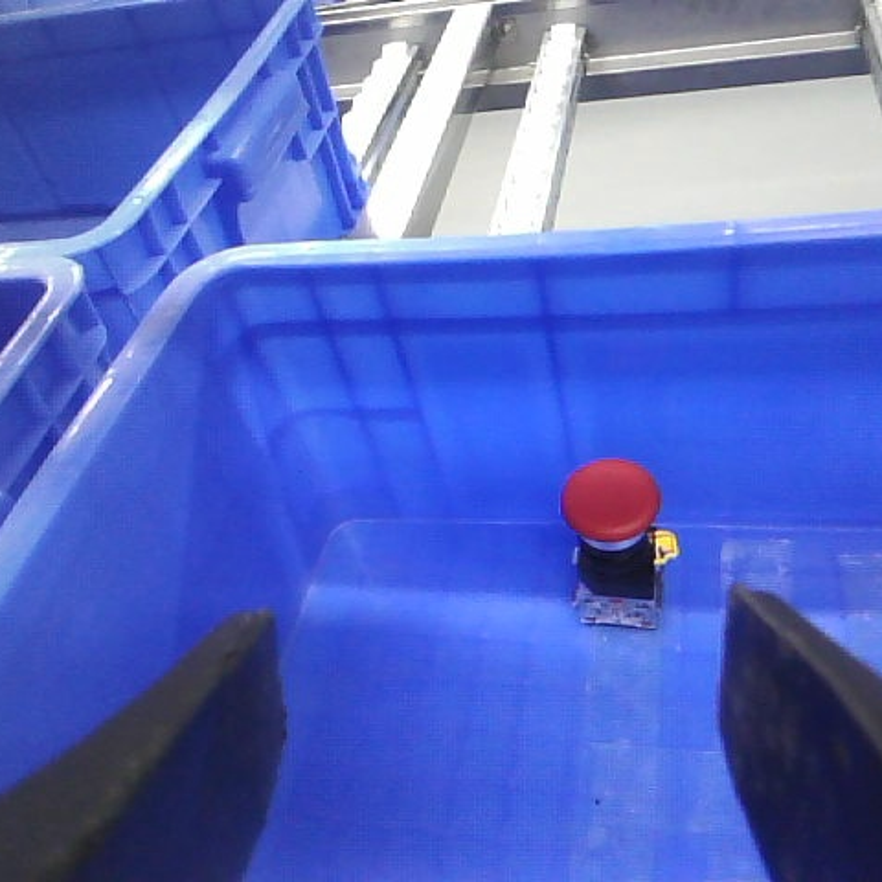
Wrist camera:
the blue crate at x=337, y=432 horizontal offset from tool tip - left: 6.7 cm
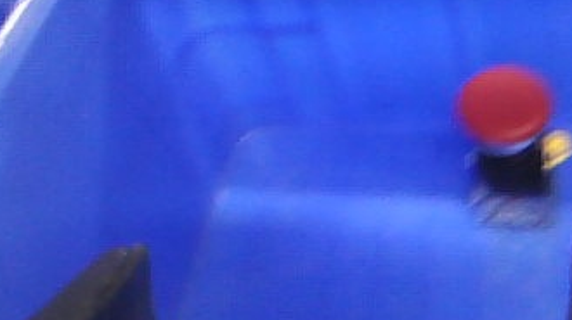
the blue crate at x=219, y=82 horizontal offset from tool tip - left: 6.3 cm
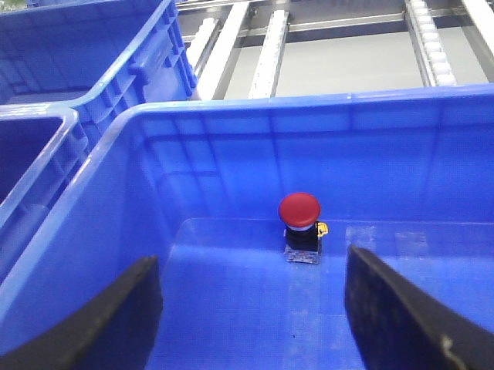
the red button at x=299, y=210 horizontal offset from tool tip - right: 4.6 cm
